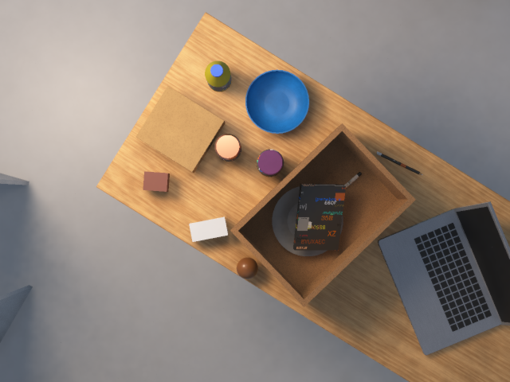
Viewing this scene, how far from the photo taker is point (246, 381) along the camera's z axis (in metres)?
3.398

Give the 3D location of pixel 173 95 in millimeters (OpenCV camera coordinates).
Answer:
(-208, -244, 2416)

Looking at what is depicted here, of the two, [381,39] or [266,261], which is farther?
[381,39]

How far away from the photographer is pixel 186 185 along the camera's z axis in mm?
2492

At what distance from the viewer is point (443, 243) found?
2.478 metres

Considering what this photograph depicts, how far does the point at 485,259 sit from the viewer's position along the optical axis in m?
2.416

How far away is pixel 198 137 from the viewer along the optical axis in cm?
241.6

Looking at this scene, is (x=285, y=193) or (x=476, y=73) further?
(x=476, y=73)

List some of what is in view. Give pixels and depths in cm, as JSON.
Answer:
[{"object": "block", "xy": [156, 181], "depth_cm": 243.9}, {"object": "book", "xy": [319, 216], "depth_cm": 242.4}]

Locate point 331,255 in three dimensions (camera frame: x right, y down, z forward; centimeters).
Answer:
(20.2, 17.0, 248.8)

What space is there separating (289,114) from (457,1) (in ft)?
3.996

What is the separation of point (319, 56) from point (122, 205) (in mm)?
887

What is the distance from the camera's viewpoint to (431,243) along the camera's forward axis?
247.8 centimetres

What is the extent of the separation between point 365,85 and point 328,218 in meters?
1.092

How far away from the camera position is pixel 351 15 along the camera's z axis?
3408 millimetres

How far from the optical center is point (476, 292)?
2.477 m

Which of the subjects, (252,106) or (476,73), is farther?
(476,73)

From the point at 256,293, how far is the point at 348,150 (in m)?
1.055
